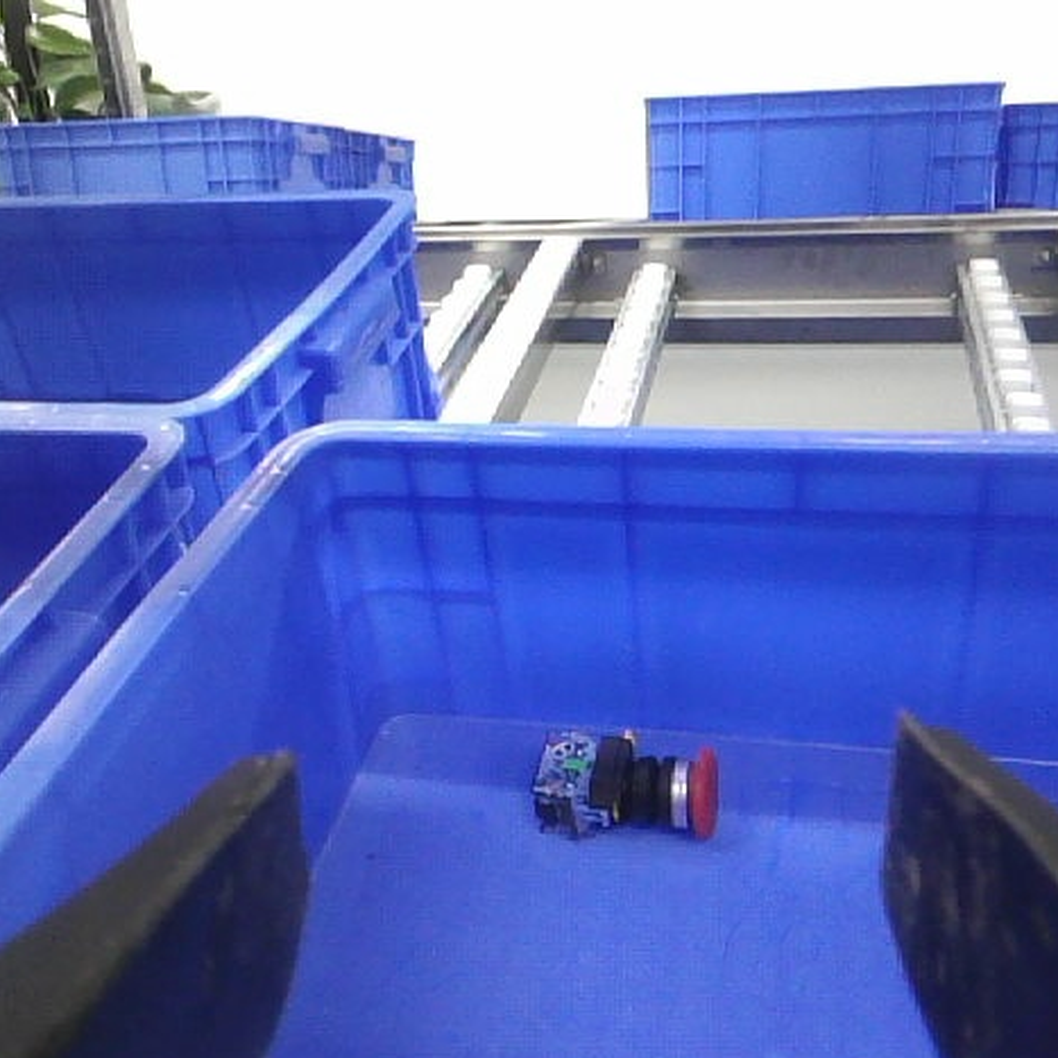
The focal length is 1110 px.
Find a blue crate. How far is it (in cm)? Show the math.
Position in the image: (898, 148)
Endpoints: (648, 159), (995, 147)
Span in the image = sqrt((995 - 648)**2 + (159 - 147)**2) = 347 px
Real span ~ 41.9 cm
Depth = focal length * real span / span in the image = 1110 * 41.9 / 347 = 134.0 cm
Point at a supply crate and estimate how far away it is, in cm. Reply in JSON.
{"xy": [177, 157], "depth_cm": 154.9}
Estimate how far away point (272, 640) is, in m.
0.44
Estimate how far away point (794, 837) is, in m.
0.47
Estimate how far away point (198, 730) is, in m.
0.39
